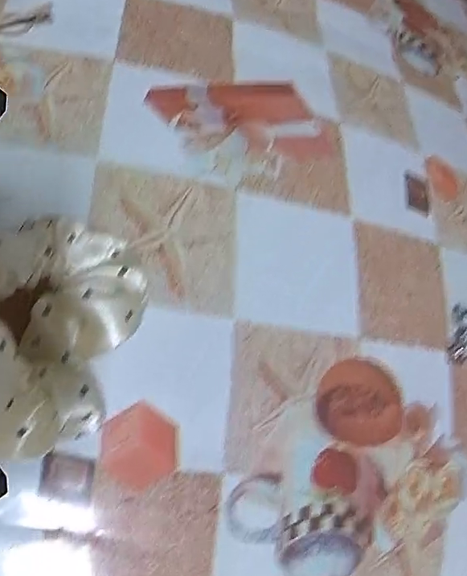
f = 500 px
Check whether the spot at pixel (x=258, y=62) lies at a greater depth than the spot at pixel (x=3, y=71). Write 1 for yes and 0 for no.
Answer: 1
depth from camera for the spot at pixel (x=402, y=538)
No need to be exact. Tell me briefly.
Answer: The depth of the spot at pixel (x=402, y=538) is 21 cm.
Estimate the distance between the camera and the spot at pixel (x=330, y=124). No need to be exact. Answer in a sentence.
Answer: Measured from the camera, the spot at pixel (x=330, y=124) is 28 cm away.
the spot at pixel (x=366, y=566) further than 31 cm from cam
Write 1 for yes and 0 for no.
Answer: 0
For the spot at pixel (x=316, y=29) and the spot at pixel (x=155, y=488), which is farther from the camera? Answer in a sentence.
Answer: Comparing the spot at pixel (x=155, y=488) and the spot at pixel (x=316, y=29), the more distant object is the spot at pixel (x=316, y=29).
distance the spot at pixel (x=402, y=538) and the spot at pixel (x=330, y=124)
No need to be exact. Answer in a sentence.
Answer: The distance of the spot at pixel (x=402, y=538) from the spot at pixel (x=330, y=124) is about 23 cm.
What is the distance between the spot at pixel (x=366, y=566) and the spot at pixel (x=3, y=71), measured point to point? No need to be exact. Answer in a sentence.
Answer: Between the spot at pixel (x=366, y=566) and the spot at pixel (x=3, y=71), the distance is 30 cm.
